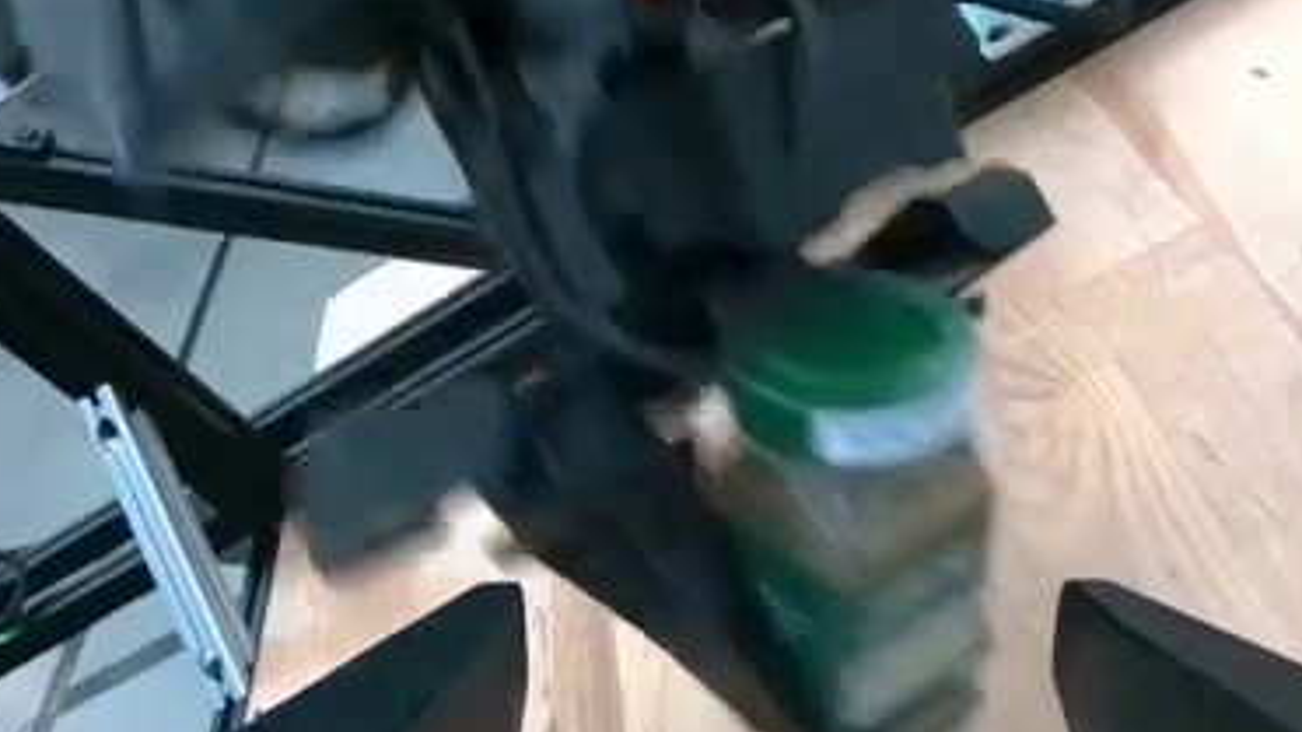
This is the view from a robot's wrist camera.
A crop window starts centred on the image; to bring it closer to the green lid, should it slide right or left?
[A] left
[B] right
[B] right

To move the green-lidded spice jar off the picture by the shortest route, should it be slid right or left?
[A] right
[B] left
[A] right

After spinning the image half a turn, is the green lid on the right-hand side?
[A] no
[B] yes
[A] no

